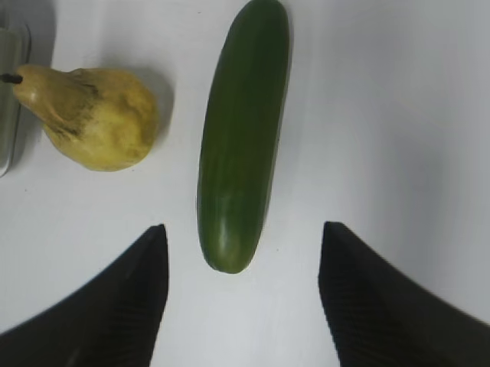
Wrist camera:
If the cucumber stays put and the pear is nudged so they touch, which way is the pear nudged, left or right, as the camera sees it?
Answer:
Right
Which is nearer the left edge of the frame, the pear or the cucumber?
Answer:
The pear
